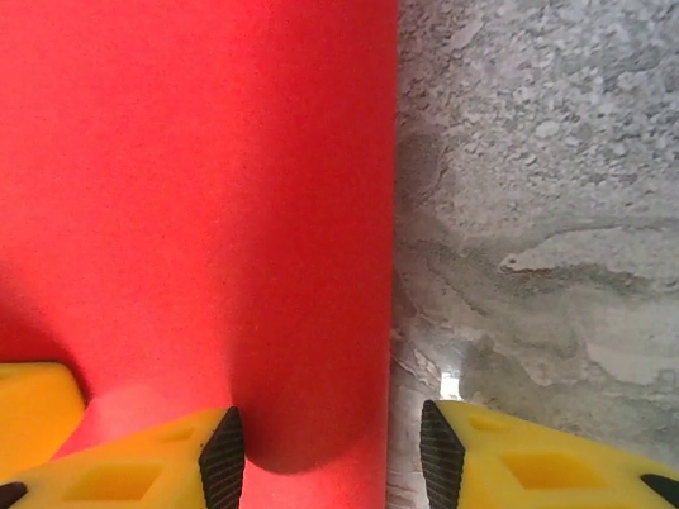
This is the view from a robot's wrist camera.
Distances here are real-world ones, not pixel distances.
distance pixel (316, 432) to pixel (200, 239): 4 cm
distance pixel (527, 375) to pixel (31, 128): 10 cm
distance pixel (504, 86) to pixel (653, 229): 3 cm
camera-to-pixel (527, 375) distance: 9 cm
